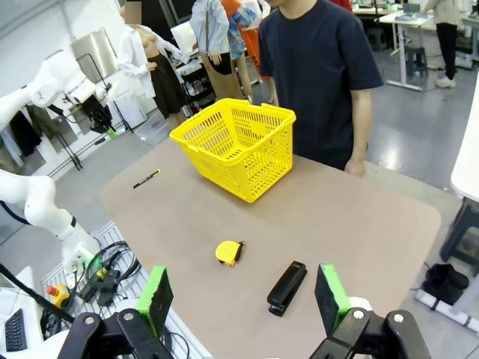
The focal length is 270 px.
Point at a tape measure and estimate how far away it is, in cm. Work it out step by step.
Location: (228, 253)
Endpoints: (215, 252), (241, 254)
Size in pixels = sqrt((241 - 215)^2 + (254 - 252)^2) = 26 px
Actual size: about 6.4 cm
Depth = focal length * actual size / size in pixels = 270 * 6.4 / 26 = 66.5 cm
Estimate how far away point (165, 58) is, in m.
2.346
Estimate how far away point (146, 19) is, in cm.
298.3
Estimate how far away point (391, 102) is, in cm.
266.6
